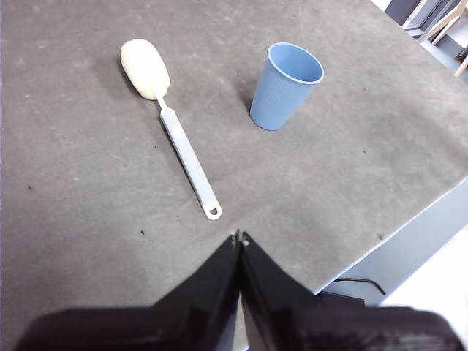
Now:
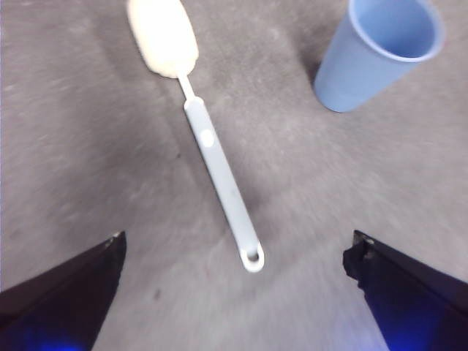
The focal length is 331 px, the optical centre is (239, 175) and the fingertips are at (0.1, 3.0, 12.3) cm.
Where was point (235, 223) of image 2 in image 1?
[199, 188]
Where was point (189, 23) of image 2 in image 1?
[163, 65]
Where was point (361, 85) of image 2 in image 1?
[280, 104]
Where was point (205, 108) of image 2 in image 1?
[175, 115]
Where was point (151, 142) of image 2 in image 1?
[135, 137]
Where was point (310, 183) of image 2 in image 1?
[251, 170]
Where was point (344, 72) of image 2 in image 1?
[268, 95]
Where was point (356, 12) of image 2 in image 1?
[272, 56]
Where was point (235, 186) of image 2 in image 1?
[199, 164]
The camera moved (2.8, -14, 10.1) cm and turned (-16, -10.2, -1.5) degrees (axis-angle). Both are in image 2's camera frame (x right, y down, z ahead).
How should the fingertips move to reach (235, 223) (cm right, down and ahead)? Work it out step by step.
Match in image 1: (199, 188)
Lens distortion: small
With the camera's turn undone = (199, 188) rotated by (16, 10.2, 1.5) degrees = (259, 94)
Parallax in y = 94 − 223 = -129 px
Pixels from centre = 94 − 175 = -81 px
Depth = (focal length × move down − pixels from centre × move ahead) ÷ parallax = (331 × (-14) − (-81) × 10.1) ÷ (-129) = (-4634 − (-818.1)) ÷ (-129) = -3815.9 ÷ (-129) = 29.6 cm
Right of the camera = (x − centre x) × depth ÷ focal length = (235 − 239) × 29.6 ÷ 331 = -0.4 cm
Down from the camera = (y − centre y) × depth ÷ focal length = (223 − 175) × 29.6 ÷ 331 = 4.3 cm
Offset = (right, down, depth) − fingertips = (-0.4, 4.3, 29.6) − (0.1, 3.0, 12.3) = (-0.5, 1.3, 17.3) cm
Is that point where the fingertips would close? no
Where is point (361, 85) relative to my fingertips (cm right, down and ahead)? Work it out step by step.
Match in image 1: (280, 104)
Lens distortion: small
With the camera's turn undone = (280, 104) rotated by (16, 10.2, 1.5) degrees = (354, -5)
Parallax in y = -5 − 85 = -90 px
Pixels from centre = -5 − 175 = -180 px
Depth = (focal length × move down − pixels from centre × move ahead) ÷ parallax = (331 × (-14) − (-180) × 10.1) ÷ (-90) = (-4634 − (-1818)) ÷ (-90) = -2816 ÷ (-90) = 31.3 cm
Right of the camera = (x − centre x) × depth ÷ focal length = (361 − 239) × 31.3 ÷ 331 = 11.5 cm
Down from the camera = (y − centre y) × depth ÷ focal length = (85 − 175) × 31.3 ÷ 331 = -8.5 cm
Offset = (right, down, depth) − fingertips = (11.5, -8.5, 31.3) − (0.1, 3.0, 12.3) = (11.4, -11.5, 19.0) cm
Is that point where the fingertips would close? no
